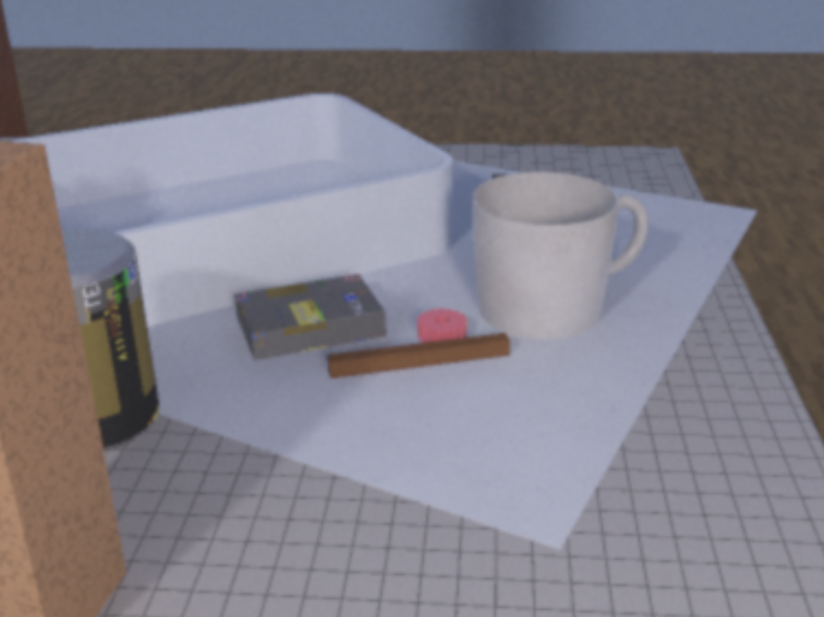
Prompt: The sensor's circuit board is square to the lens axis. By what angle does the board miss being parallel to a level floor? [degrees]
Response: 62°

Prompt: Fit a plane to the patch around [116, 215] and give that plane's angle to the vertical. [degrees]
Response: 90°

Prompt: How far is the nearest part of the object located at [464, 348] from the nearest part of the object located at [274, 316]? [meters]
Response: 0.028 m

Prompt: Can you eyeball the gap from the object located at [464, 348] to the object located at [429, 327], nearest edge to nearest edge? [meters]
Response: 0.010 m

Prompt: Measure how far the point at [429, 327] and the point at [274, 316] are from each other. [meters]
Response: 0.103 m

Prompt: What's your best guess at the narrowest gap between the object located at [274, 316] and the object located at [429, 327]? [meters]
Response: 0.021 m

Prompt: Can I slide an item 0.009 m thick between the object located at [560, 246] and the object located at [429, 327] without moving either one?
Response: yes

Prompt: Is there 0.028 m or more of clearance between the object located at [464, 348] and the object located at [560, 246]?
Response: no

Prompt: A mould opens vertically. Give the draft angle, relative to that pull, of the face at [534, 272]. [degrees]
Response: 4°

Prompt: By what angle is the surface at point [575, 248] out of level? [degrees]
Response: 88°

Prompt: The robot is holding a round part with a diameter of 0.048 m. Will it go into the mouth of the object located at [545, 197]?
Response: yes

